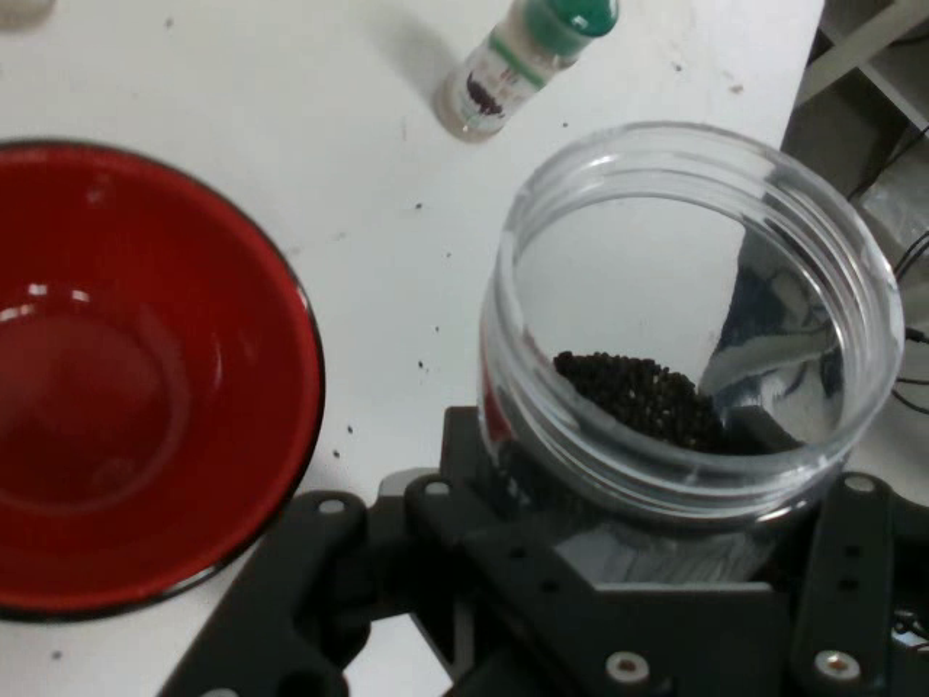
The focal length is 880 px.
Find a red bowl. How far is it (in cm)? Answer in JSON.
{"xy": [163, 352], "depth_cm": 33.7}
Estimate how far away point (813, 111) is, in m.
1.495
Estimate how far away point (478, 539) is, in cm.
12.0
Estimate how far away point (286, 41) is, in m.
0.415
